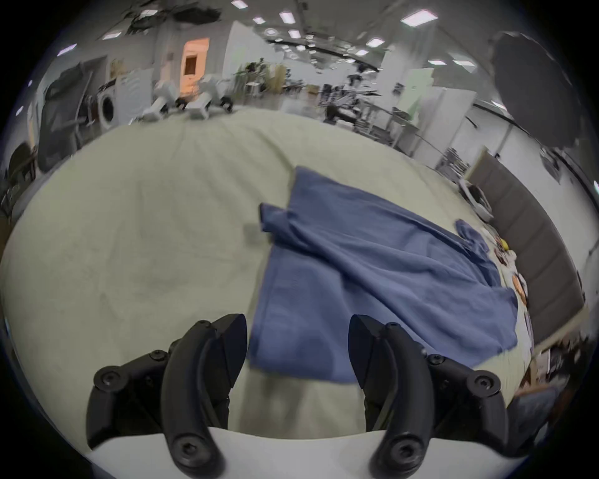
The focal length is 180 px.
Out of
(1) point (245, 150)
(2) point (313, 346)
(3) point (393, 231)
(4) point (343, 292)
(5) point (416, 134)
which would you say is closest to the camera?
(2) point (313, 346)

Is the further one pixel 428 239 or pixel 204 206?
pixel 428 239

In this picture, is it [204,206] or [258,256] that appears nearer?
[258,256]

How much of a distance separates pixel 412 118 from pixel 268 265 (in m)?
4.031

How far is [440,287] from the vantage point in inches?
7.30

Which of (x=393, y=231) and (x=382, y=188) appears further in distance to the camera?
(x=382, y=188)

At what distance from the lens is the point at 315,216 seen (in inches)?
8.26

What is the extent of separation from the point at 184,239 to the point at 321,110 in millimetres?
4945

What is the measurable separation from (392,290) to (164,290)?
21.1 centimetres

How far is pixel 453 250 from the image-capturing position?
260 millimetres

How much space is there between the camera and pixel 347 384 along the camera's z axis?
0.102 m

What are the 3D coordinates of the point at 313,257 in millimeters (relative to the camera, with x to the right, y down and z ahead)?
(13, 16, 168)

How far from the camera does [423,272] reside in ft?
0.632

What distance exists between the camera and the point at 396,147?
128.02 inches

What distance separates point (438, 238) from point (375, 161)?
0.310 meters

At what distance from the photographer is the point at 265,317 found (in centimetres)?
12.2

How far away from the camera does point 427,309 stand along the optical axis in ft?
0.514

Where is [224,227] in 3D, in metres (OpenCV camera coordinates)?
(-0.077, -0.013, 0.173)

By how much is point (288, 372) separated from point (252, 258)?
0.101 m

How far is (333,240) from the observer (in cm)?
18.4

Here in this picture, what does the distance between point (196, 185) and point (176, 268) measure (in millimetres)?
129

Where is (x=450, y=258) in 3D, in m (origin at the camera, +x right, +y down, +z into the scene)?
(0.268, 0.032, 0.239)

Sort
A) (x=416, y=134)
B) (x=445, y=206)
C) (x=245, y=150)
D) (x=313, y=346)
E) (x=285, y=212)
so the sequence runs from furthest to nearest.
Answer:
(x=416, y=134)
(x=445, y=206)
(x=245, y=150)
(x=285, y=212)
(x=313, y=346)
